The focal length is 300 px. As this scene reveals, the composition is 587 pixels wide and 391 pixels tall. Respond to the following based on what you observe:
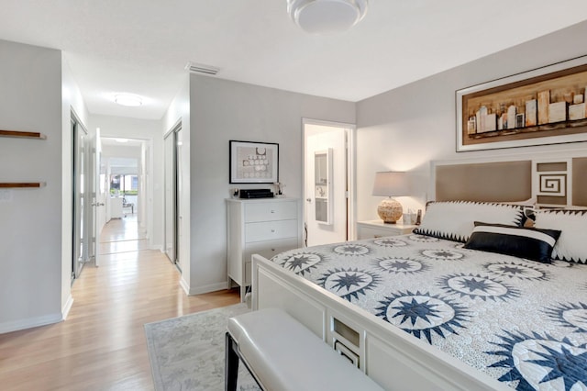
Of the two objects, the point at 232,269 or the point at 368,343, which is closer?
the point at 368,343

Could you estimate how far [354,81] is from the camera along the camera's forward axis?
3469 millimetres

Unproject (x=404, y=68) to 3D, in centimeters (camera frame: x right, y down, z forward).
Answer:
(115, -131, 309)

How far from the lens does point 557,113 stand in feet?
7.79

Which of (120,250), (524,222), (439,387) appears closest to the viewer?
(439,387)

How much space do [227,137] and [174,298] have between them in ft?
5.99

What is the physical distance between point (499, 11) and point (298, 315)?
2433 millimetres

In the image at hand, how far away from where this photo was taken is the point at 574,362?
805 millimetres

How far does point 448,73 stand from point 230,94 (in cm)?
236

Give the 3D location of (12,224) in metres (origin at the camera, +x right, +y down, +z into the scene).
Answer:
(-2.33, 0.24, 2.48)

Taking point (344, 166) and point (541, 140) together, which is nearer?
point (541, 140)

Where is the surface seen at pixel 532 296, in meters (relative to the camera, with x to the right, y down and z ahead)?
(0.98, 0.42, 1.23)

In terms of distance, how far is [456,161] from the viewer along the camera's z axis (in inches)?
120

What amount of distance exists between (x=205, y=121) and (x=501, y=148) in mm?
2931

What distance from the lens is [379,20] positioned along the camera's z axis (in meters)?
2.17

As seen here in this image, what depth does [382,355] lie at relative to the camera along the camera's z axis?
1.09m

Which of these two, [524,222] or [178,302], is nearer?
[524,222]

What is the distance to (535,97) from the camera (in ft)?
8.20

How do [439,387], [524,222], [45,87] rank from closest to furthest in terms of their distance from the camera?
[439,387] → [524,222] → [45,87]

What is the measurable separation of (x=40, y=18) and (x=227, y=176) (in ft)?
6.41

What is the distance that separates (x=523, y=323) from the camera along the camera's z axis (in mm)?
1003

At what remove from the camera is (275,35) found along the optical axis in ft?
7.80

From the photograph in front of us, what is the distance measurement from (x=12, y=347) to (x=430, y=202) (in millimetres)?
3688
